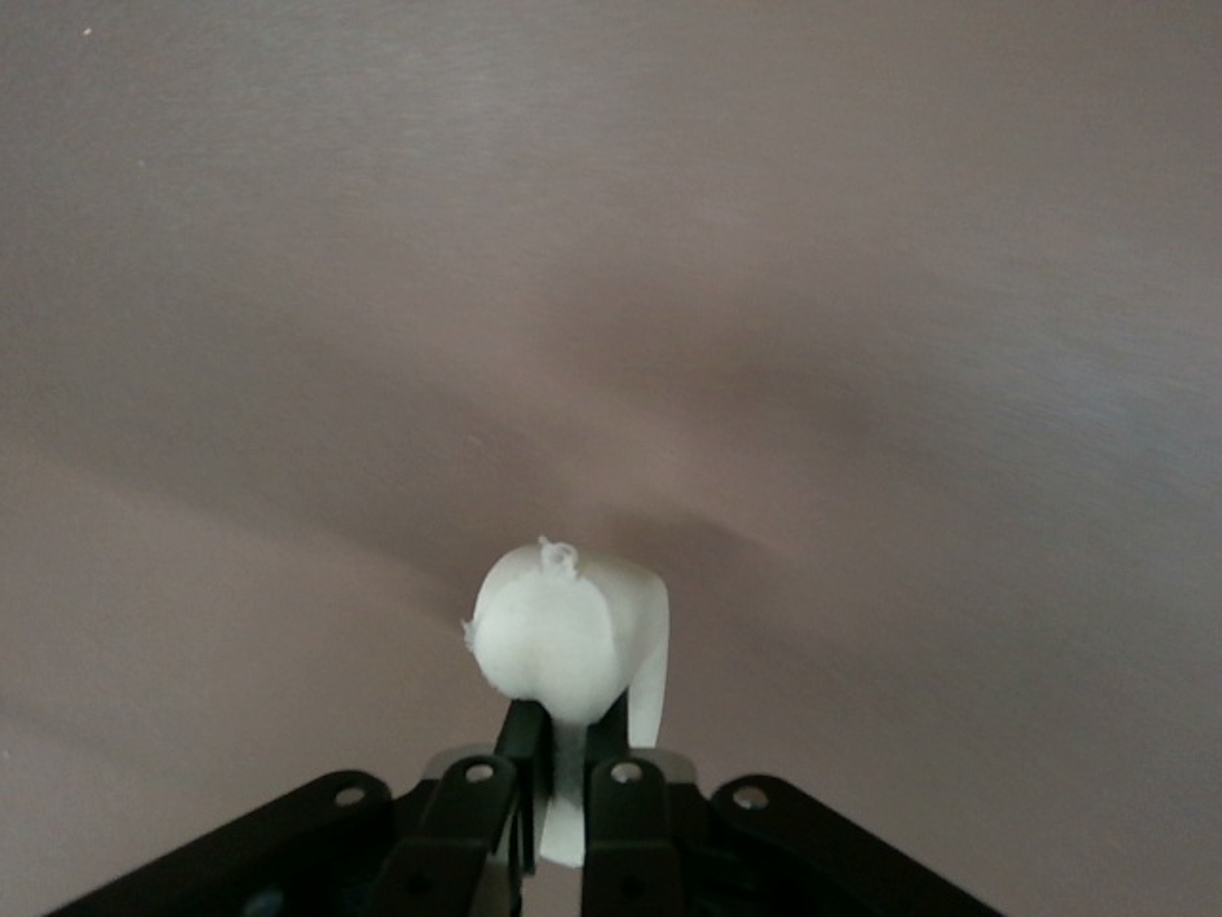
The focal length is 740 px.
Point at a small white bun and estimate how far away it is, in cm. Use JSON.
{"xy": [566, 631], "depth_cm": 14.7}
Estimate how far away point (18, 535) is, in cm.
21.5
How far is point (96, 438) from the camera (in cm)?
20.3
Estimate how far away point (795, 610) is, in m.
0.20
